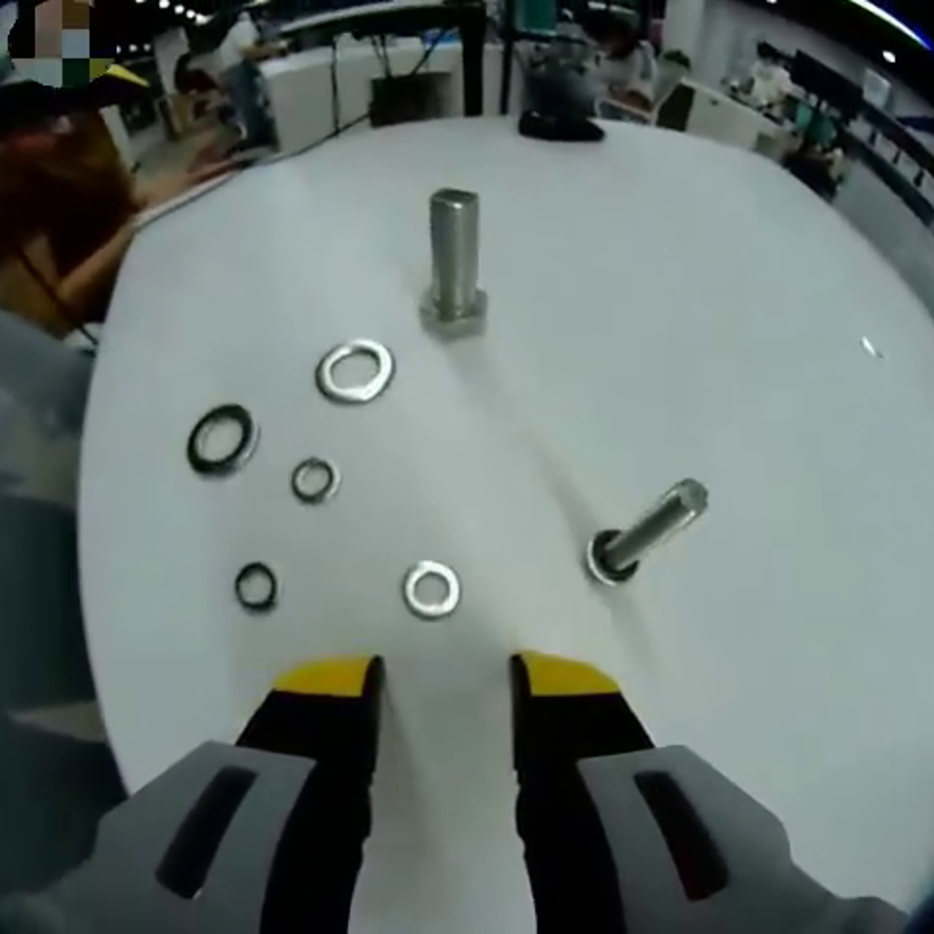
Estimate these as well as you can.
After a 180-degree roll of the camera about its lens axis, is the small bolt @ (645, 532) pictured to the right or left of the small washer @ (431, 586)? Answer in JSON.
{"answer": "left"}

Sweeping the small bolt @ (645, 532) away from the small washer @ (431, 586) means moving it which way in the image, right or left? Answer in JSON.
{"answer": "right"}

